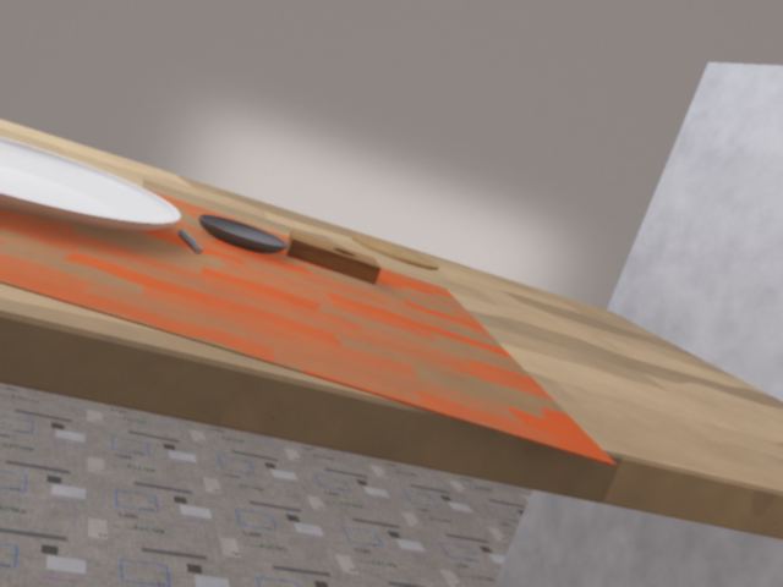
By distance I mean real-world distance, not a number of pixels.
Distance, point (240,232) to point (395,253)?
10.3in
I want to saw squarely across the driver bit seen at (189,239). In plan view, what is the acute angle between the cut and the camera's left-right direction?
32 degrees
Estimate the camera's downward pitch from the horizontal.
9 degrees
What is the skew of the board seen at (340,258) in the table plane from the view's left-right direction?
9 degrees
